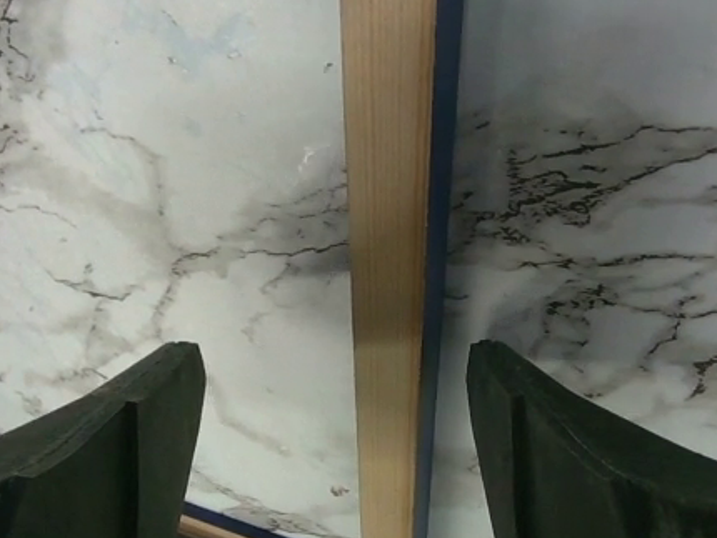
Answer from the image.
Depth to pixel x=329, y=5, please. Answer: 122 mm or so.
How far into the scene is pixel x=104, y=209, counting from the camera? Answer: Roughly 177 mm.
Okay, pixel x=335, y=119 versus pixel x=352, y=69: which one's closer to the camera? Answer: Pixel x=352, y=69, I think.
